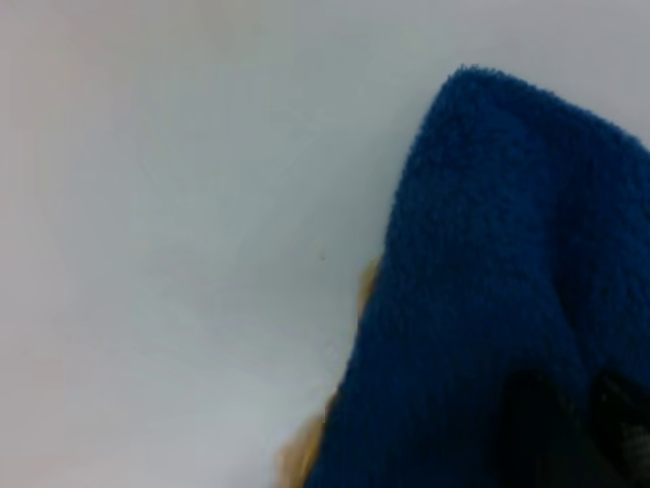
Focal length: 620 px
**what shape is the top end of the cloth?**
a rounded corner

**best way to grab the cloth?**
pinch a fold of the fabric

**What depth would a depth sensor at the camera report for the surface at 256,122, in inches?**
5.5 inches.

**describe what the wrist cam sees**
A fuzzy dark blue cloth lies on a whitish surface, with something tan peeking out along its left edge and dark gripper parts at the lower right.

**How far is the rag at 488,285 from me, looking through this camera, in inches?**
5.3 inches.

